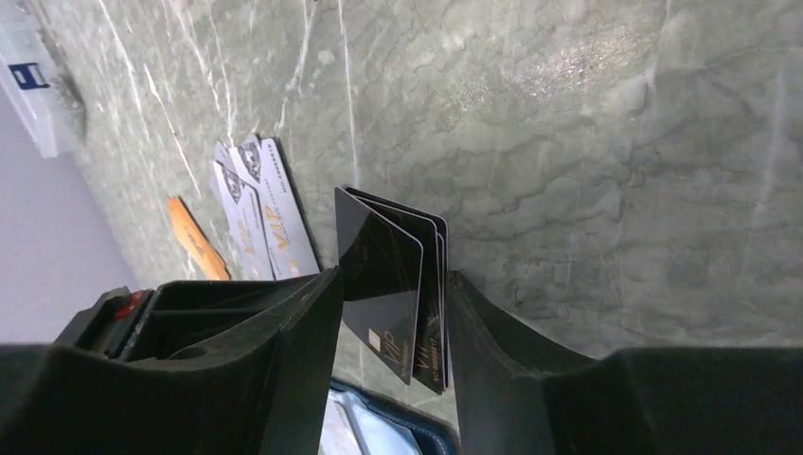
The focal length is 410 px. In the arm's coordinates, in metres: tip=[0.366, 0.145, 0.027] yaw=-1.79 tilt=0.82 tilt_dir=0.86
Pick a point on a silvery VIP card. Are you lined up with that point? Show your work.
Silvery VIP card: at (258, 158)
Where the gripper would land if lowered straight down: (411, 265)
Gap right in the image ≈ -0.110 m
Gap up in the image ≈ 0.014 m
Image right, in the arm's axes = (cos(yaw), sin(yaw)) = (cos(-1.79), sin(-1.79)) = (-0.217, -0.976)
Image up, in the arm's axes = (-sin(yaw), cos(yaw)) = (0.976, -0.217)
Move = gap right × image right + gap up × image up = -0.110 × (-0.217, -0.976) + 0.014 × (0.976, -0.217) = (0.038, 0.104) m
Target = tip + move = (0.366, 0.145) + (0.038, 0.104) = (0.404, 0.249) m
Distance to move = √(0.038² + 0.104²) = 0.111 m
Lined up (within 0.02 m)? 0.111 ≥ 0.02, so no
